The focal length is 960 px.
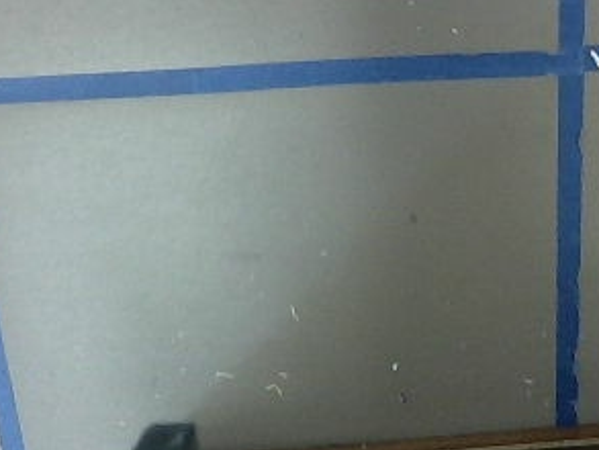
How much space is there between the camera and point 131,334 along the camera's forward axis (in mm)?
407

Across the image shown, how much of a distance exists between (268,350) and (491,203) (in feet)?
0.365

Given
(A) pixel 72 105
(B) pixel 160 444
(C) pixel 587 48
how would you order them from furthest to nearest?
(A) pixel 72 105 > (C) pixel 587 48 > (B) pixel 160 444

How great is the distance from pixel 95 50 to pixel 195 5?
0.042 metres

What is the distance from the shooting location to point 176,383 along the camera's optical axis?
412 millimetres

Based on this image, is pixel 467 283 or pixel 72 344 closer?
pixel 467 283

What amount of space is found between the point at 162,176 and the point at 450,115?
0.115 metres

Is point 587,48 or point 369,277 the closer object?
point 587,48

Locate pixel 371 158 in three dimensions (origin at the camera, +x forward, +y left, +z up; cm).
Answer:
(37.0, -2.8, 2.6)

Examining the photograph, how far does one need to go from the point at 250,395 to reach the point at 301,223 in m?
0.080

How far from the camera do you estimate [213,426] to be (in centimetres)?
41.7

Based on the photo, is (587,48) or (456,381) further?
(456,381)

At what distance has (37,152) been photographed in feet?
1.262

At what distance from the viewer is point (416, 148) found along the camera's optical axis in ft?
1.203

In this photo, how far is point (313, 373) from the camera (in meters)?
0.404

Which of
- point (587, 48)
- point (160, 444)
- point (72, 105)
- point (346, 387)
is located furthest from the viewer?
point (346, 387)

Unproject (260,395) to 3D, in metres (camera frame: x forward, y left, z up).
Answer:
(0.410, 0.016, -0.072)

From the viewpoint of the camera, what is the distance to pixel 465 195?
1.216 ft

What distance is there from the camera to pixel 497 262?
0.378 meters

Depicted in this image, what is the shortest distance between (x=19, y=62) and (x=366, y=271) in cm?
15.4

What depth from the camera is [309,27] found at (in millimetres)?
356

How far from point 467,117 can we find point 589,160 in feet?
0.167

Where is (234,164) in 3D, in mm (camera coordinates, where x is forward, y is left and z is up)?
(377, 25, 24)
